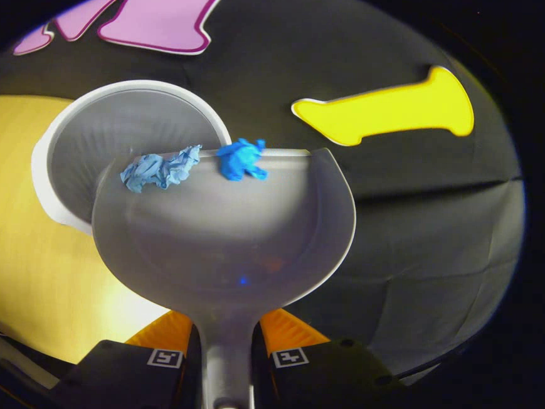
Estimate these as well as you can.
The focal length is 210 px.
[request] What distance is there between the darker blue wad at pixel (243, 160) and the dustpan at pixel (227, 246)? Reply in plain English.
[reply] The vector from the darker blue wad at pixel (243, 160) to the dustpan at pixel (227, 246) has a length of 3.4in.
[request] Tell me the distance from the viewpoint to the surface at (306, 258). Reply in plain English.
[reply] The camera is separated from the surface at (306, 258) by 6.4in.
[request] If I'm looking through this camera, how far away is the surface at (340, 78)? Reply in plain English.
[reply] From where the picture was taken, the surface at (340, 78) is about 7.6in away.
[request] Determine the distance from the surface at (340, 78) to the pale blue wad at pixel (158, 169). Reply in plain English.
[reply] The real-world distance between the surface at (340, 78) and the pale blue wad at pixel (158, 169) is approximately 9.6in.
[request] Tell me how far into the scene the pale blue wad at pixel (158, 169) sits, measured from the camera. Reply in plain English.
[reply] From the lens, the pale blue wad at pixel (158, 169) is about 6.1in away.
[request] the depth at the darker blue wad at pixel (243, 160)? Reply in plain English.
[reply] The distance from the camera to the darker blue wad at pixel (243, 160) is 6.7in.
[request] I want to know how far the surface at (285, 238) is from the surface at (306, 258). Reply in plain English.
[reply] The distance from the surface at (285, 238) to the surface at (306, 258) is 1.1in.
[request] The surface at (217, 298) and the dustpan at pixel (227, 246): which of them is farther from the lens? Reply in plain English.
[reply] Comparing how far the surface at (217, 298) and the dustpan at pixel (227, 246) are from the camera, the farther is the dustpan at pixel (227, 246).
